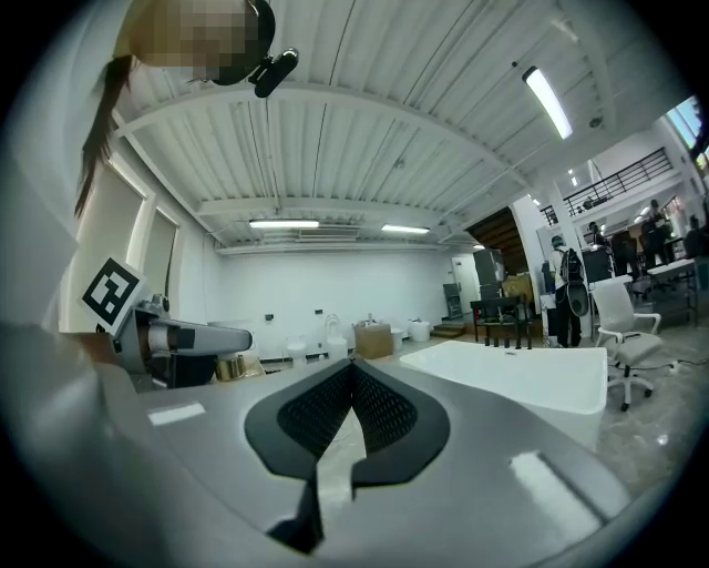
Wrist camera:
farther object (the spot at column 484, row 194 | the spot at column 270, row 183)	The spot at column 484, row 194.
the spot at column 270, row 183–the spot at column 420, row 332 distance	4.23 m.
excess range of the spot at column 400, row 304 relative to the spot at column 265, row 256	0.68 m.
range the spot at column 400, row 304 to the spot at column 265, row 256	3.59 m.
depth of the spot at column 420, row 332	3.84 m.
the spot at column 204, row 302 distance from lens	2.47 m.
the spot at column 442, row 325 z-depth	4.28 m.
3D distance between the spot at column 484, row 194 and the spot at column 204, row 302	5.76 m.
